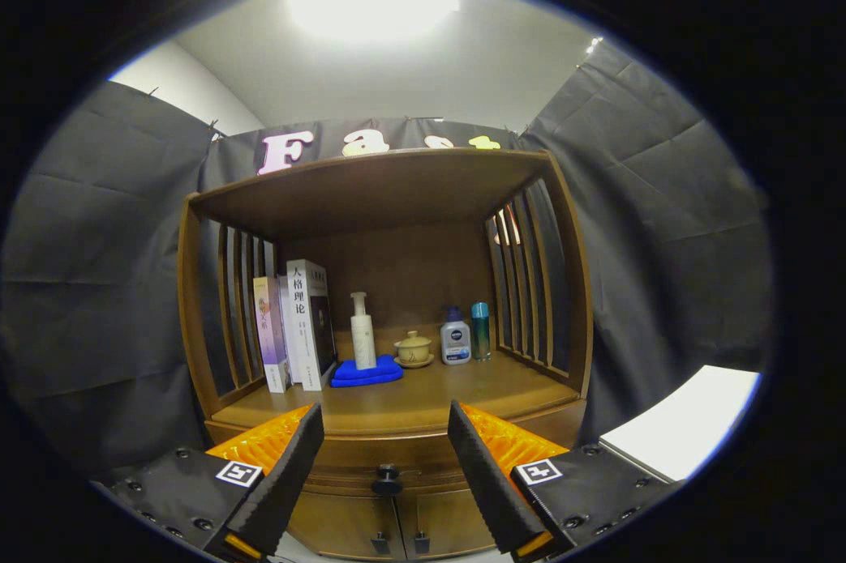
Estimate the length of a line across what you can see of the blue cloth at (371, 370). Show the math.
Real span ~ 12.4 cm
Edge pixels: (333, 376), (399, 366)
Apparent span = sqrt((399 - 333)**2 + (376 - 366)**2) = 67 px
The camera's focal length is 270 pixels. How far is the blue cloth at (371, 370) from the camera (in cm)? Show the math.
Distance from the camera = focal length * real span / apparent span = 270 * 12.4 / 67 = 50.0 cm
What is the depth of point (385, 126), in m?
1.23
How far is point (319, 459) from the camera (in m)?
0.27
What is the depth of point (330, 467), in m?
0.27
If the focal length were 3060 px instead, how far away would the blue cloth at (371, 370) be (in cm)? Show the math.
Distance from the camera = focal length * real span / apparent span = 3060 * 12.4 / 67 = 566.3 cm
